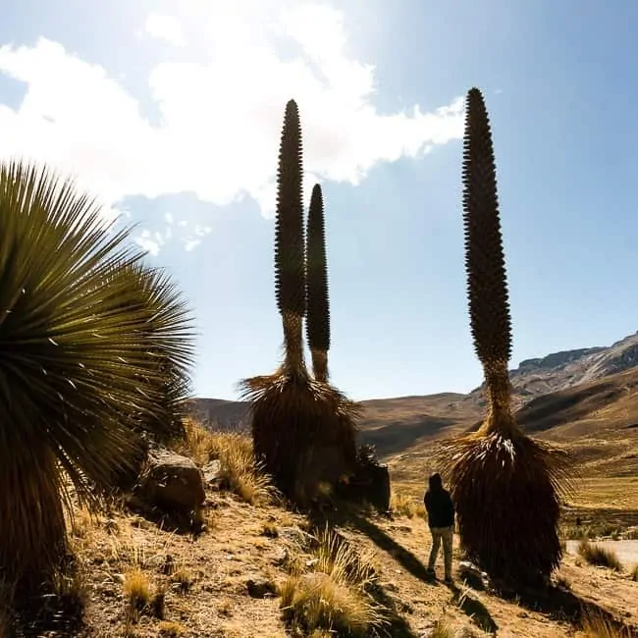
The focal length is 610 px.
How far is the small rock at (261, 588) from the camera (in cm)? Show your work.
Opposite edges: (245, 588), (277, 588)
Actual size: about 33.2 cm
Size in pixels = 277 - 245 = 32 px
Depth = focal length * actual size / size in pixels = 610 * 33.2 / 32 = 632.9 cm
